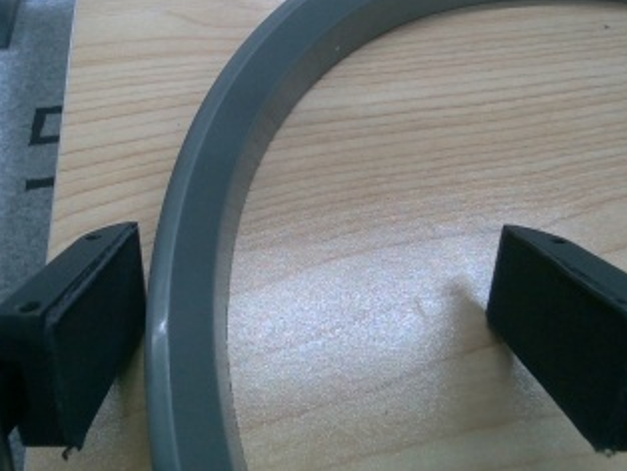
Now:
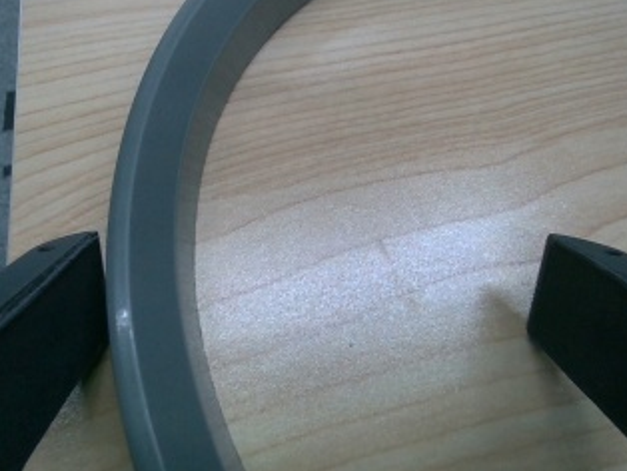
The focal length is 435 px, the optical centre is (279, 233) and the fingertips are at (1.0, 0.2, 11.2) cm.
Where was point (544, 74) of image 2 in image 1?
[586, 138]
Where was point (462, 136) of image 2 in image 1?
[502, 198]
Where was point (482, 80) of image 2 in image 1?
[522, 141]
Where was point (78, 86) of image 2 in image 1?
[122, 127]
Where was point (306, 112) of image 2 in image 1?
[345, 165]
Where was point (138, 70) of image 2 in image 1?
[182, 113]
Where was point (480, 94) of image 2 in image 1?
[521, 156]
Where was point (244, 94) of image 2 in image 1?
[284, 144]
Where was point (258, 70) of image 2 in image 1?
[298, 120]
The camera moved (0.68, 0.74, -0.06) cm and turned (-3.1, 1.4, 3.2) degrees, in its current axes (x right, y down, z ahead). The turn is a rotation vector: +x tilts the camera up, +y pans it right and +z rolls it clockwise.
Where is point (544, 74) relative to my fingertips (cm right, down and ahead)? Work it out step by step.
Same point in image 1: (586, 138)
Lens distortion: small
Corrected for the turn = (586, 138) rotated by (3.1, -1.4, -3.2) degrees = (568, 98)
Parallax in x = 568 − 544 = 24 px
Pixels from centre = 568 − 279 = 289 px
Depth = (focal length × move right − pixels from centre × move ahead) ÷ parallax = (435 × 0.68 − 289 × (-0.06)) ÷ 24 = (295.8 − (-17.34)) ÷ 24 = 313.14 ÷ 24 = 13.0 cm
Right of the camera = (x − centre x) × depth ÷ focal length = (544 − 279) × 13.0 ÷ 435 = 7.9 cm
Down from the camera = (y − centre y) × depth ÷ focal length = (74 − 233) × 13.0 ÷ 435 = -4.8 cm
Offset = (right, down, depth) − fingertips = (7.9, -4.8, 13.0) − (1.0, 0.2, 11.2) = (6.9, -5.0, 1.8) cm
Between the fingers? no
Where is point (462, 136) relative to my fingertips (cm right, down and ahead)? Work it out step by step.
Same point in image 1: (502, 198)
Lens distortion: small
Corrected for the turn = (502, 198) rotated by (3.1, -1.4, -3.2) degrees = (487, 163)
Parallax in y = 163 − 136 = 27 px
Pixels from centre = 163 − 233 = -70 px
Depth = (focal length × move down − pixels from centre × move ahead) ÷ parallax = (435 × 0.74 − (-70) × (-0.06)) ÷ 27 = (321.9 − 4.2) ÷ 27 = 317.7 ÷ 27 = 11.8 cm
Right of the camera = (x − centre x) × depth ÷ focal length = (462 − 279) × 11.8 ÷ 435 = 5.0 cm
Down from the camera = (y − centre y) × depth ÷ focal length = (136 − 233) × 11.8 ÷ 435 = -2.6 cm
Offset = (right, down, depth) − fingertips = (5.0, -2.6, 11.8) − (1.0, 0.2, 11.2) = (4.0, -2.8, 0.6) cm
Between the fingers? no
